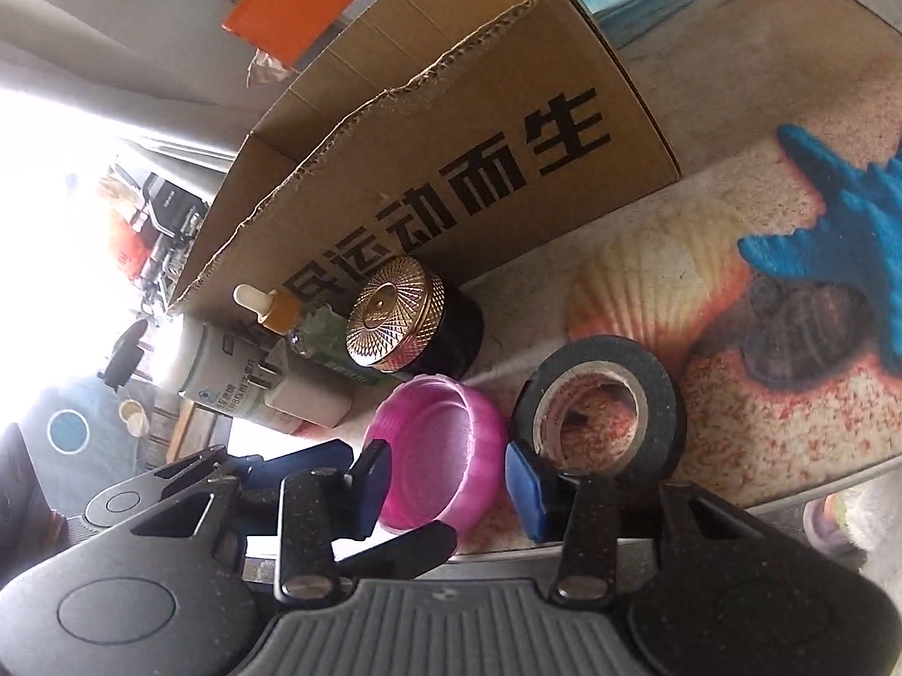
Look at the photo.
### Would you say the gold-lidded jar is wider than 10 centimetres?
no

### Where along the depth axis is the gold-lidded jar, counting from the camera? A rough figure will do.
21 centimetres

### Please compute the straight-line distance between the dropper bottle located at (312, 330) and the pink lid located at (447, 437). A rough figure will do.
10 centimetres

